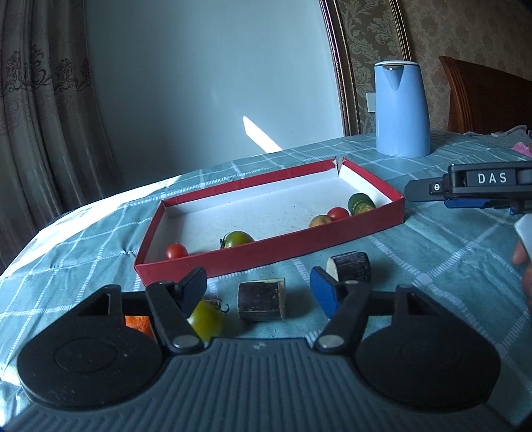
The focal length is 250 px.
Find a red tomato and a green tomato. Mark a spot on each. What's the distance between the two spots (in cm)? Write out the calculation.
Red tomato: pixel (174, 251), depth ≈ 26.3 cm
Green tomato: pixel (233, 239), depth ≈ 24.7 cm
Gap across the image ≈ 7.0 cm
Depth gap = 26.3 - 24.7 = 1.6 cm
Distance = √(gap across the image² + depth gap²) = √(7.0² + 1.6²) = 7.2 cm
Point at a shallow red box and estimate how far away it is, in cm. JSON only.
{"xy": [274, 206], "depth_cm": 37.0}
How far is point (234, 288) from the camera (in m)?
0.23
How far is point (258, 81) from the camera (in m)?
1.03
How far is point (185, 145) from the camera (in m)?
1.17
